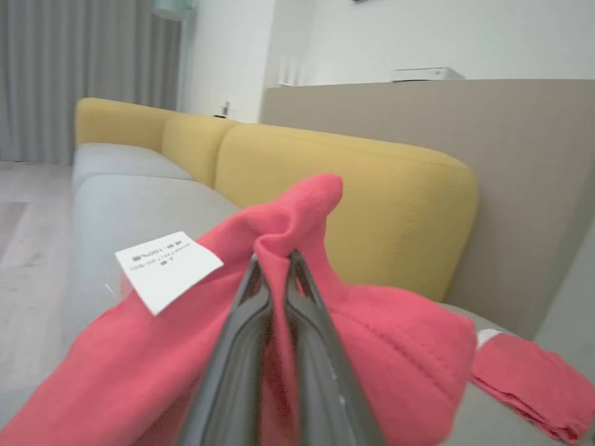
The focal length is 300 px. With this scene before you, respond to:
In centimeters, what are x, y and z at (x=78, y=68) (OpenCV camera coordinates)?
(-200.8, -142.7, 265.2)

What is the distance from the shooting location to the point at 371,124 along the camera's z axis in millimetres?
1157

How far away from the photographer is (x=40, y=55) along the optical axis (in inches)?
96.95

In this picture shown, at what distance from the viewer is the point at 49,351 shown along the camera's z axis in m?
0.73

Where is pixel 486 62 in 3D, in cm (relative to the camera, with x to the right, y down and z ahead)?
(65.4, -55.4, 108.6)

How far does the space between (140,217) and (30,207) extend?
137.0 cm

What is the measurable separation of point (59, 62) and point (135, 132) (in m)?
1.14

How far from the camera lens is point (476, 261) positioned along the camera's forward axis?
0.85m

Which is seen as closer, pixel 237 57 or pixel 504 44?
pixel 504 44

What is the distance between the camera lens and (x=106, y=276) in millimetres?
529

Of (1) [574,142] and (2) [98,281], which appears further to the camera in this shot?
(1) [574,142]

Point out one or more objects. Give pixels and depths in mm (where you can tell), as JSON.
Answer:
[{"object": "red cloth", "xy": [538, 383], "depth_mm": 386}, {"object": "garment", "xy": [390, 346]}]

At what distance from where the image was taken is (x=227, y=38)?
214.2 centimetres

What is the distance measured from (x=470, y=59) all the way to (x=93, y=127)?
2.40 metres

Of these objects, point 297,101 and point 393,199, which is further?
point 297,101

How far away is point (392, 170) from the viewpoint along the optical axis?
28.66 inches

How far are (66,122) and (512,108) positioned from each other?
3.40 metres

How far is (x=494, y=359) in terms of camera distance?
415 mm
